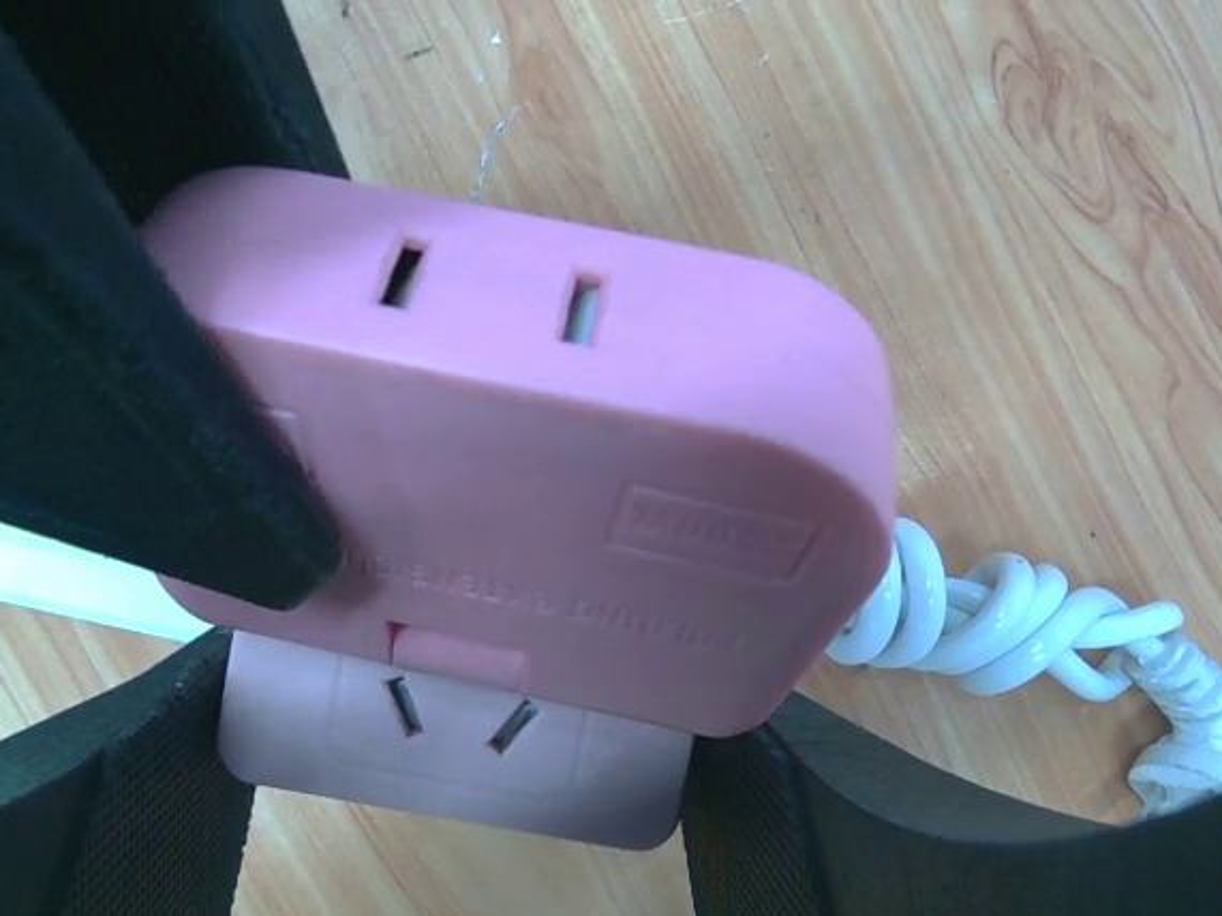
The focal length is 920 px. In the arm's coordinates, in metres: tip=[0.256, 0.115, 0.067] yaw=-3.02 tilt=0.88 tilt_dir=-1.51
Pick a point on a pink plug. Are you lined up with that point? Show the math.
Pink plug: at (578, 405)
Going straight down, the gripper lands at: (468, 629)
Error right in the picture ≈ 0.004 m
Error up in the picture ≈ 0.025 m
Picture right, in the arm's axes = (cos(yaw), sin(yaw)) = (cos(-3.02), sin(-3.02)) = (-0.993, -0.121)
Picture up, in the arm's axes = (-sin(yaw), cos(yaw)) = (0.121, -0.993)
Move = error right × picture right + error up × picture up = 0.004 × (-0.993, -0.121) + 0.025 × (0.121, -0.993) = (-0.001, -0.025) m
Goal = tip + move = (0.256, 0.115) + (-0.001, -0.025) = (0.255, 0.090) m
Length of the move = √((-0.001)² + (-0.025)²) = 0.025 m
Lined up (within 0.02 m)? 0.025 ≥ 0.02, so no
